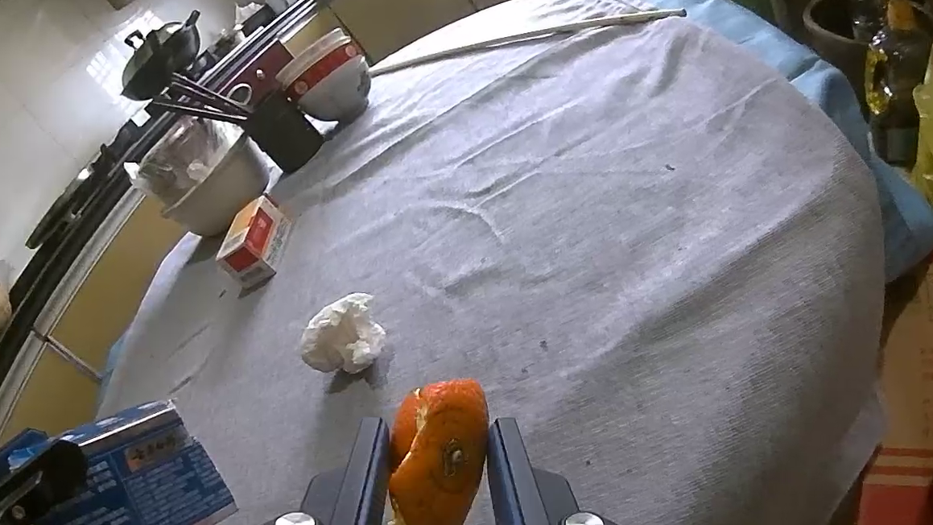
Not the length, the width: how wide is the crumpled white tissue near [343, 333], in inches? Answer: around 2.0 inches
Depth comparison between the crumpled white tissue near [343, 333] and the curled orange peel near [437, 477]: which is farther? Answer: the crumpled white tissue
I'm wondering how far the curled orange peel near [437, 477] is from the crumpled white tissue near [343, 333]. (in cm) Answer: around 18.7 centimetres
